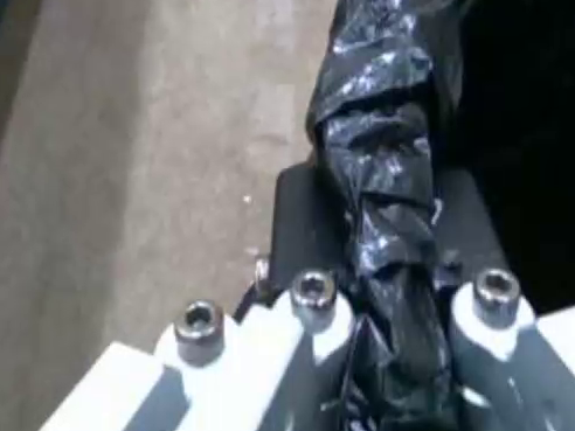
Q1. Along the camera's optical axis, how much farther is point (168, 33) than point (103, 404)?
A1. 60.2 cm

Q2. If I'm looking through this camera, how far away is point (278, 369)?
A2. 8.2 cm

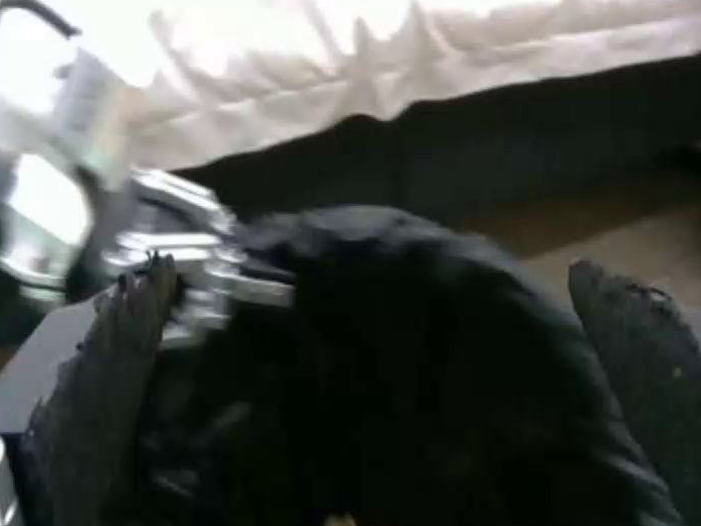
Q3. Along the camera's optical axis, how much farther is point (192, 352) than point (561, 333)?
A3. 3.2 cm

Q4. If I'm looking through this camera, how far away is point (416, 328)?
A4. 24.1 cm

